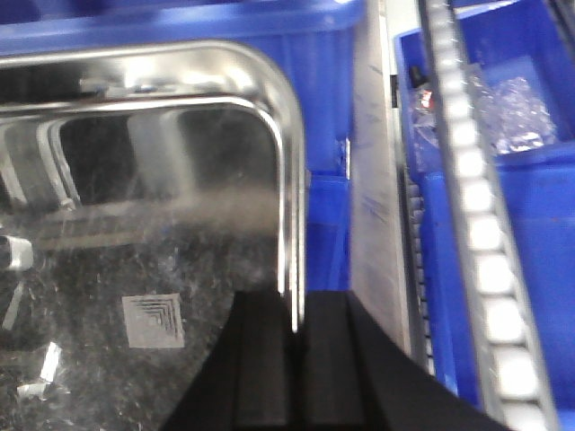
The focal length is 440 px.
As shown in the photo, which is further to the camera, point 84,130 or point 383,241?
point 383,241

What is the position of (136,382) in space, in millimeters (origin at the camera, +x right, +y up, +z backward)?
(-62, -74, -183)

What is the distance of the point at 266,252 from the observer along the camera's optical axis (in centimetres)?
17.7

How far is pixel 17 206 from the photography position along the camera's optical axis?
0.21 metres

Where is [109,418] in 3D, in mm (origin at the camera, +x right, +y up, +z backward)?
(-72, -89, -182)

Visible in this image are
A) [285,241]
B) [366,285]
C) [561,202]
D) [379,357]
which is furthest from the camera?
[561,202]

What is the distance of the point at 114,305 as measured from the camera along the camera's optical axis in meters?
0.19

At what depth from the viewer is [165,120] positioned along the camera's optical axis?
0.18 meters

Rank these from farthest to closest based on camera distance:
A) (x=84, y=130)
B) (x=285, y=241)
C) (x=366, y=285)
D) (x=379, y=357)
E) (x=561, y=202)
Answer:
1. (x=561, y=202)
2. (x=366, y=285)
3. (x=84, y=130)
4. (x=285, y=241)
5. (x=379, y=357)

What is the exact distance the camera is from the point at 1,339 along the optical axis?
186mm

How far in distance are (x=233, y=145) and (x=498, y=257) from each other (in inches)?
9.19

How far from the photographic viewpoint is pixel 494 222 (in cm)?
34.1

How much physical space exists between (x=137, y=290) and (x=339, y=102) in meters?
0.28

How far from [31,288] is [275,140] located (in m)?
0.13

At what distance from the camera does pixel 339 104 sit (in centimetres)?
41.3

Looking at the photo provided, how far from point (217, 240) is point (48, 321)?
0.275ft

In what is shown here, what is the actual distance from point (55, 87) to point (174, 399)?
0.450ft

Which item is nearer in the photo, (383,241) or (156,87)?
(156,87)

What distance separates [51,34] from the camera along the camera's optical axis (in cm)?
32.0

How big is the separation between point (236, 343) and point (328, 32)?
28.3 centimetres

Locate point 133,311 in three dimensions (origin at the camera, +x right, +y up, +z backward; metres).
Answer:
(-0.064, -0.046, -0.187)

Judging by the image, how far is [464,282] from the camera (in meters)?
0.32

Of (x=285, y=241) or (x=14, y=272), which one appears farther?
(x=14, y=272)
